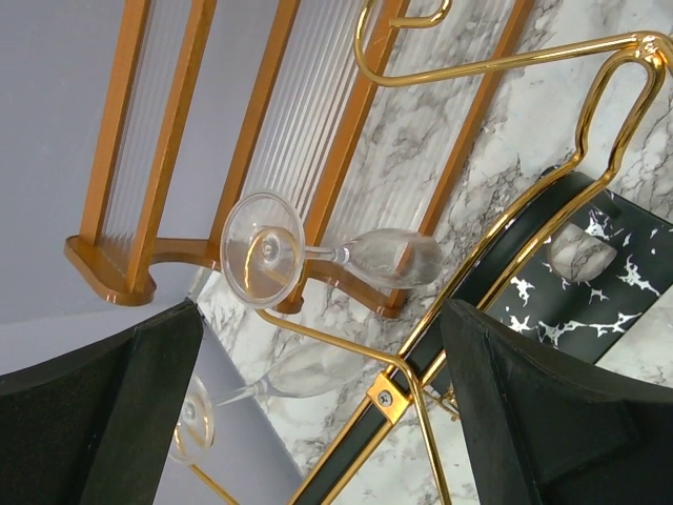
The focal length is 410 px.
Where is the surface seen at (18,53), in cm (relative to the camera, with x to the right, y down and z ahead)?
(-30.2, -19.2, 38.3)

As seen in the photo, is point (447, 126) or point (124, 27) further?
point (447, 126)

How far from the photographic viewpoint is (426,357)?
0.589 feet

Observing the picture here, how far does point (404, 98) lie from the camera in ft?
1.63

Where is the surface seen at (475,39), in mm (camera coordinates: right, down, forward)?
(147, -238, 445)

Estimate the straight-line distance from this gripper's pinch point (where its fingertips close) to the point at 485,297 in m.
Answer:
0.07

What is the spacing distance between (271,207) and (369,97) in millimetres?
163

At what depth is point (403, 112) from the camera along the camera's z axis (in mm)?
498

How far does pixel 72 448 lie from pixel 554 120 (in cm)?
44.9

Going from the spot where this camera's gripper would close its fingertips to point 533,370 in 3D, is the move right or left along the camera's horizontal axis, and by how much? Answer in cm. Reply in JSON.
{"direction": "right", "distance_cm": 4.6}

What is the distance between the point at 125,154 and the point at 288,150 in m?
0.15

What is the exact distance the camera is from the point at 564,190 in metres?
0.16

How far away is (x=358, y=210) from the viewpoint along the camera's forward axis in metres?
0.54

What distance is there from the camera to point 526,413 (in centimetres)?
8.4

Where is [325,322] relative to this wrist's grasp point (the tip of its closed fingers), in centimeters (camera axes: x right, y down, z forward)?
(-1.4, 7.1, 42.5)

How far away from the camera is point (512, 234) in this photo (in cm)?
16.0

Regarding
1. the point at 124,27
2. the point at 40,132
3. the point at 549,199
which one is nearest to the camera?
the point at 549,199

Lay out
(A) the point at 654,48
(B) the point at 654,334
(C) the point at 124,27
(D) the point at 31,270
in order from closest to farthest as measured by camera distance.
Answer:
(A) the point at 654,48 < (C) the point at 124,27 < (B) the point at 654,334 < (D) the point at 31,270

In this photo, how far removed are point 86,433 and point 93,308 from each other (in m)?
0.68

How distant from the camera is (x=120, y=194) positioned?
0.33 meters

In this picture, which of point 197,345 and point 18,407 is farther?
point 197,345

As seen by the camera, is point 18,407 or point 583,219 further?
point 583,219

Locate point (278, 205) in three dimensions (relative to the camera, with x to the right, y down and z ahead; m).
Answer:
(-0.035, -0.030, 0.234)

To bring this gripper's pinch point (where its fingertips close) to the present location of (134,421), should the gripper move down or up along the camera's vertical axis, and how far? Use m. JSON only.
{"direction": "down", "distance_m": 0.021}

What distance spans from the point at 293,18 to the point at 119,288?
298 millimetres

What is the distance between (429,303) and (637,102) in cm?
36.3

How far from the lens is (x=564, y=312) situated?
37.9 cm
